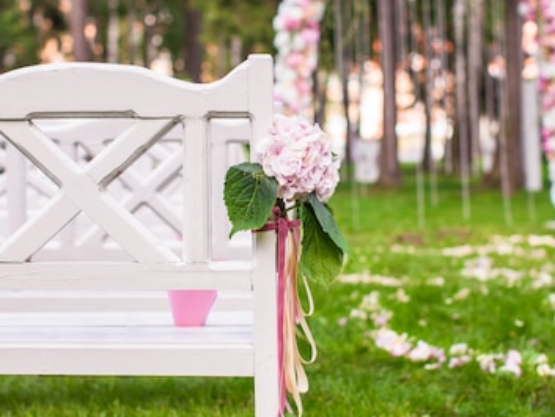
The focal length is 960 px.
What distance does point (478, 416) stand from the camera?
3.34m

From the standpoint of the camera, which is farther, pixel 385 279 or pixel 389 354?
pixel 385 279

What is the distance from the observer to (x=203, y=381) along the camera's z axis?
4.02 m

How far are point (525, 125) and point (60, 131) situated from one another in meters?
14.4

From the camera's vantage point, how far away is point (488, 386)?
3673 millimetres

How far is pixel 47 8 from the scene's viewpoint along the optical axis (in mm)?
27160

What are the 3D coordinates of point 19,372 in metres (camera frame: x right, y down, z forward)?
(-0.60, 0.38, 2.28)

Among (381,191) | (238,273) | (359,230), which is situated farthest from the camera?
(381,191)

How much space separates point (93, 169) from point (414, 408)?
66.7 inches

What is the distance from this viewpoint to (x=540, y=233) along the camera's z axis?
1004cm

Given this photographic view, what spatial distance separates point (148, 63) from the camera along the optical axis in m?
28.3

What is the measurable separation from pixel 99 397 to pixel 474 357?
1546mm

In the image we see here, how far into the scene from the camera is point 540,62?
37.0 feet

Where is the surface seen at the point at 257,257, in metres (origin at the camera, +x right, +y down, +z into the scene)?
(-0.05, 0.11, 2.22)

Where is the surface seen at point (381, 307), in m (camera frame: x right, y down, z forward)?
(0.58, 0.56, 5.41)

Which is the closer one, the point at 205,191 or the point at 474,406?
the point at 205,191

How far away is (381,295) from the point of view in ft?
19.3

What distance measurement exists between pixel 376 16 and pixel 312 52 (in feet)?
32.2

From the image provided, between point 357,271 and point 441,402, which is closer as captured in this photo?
point 441,402

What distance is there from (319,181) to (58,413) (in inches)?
70.6

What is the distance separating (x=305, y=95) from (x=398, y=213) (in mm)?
3041

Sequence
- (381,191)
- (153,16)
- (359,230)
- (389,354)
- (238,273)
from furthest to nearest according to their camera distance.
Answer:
(153,16) > (381,191) > (359,230) > (389,354) > (238,273)

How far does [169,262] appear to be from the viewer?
7.34 feet
